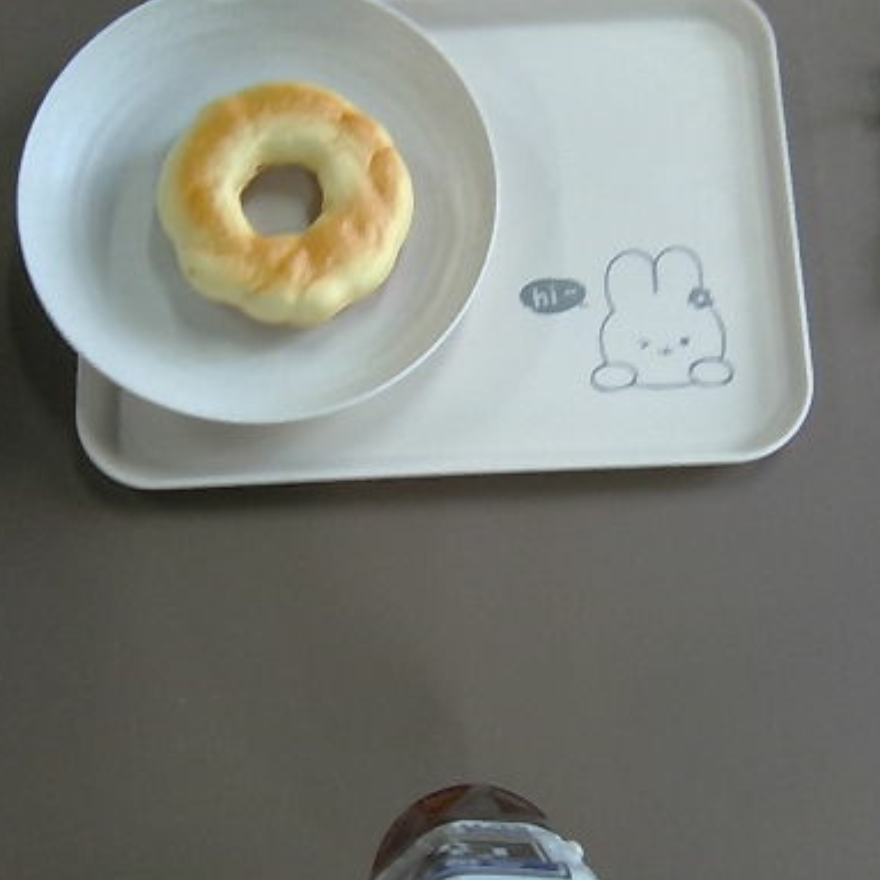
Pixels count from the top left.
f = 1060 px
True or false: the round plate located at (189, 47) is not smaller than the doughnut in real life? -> true
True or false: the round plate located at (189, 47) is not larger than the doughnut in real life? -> false
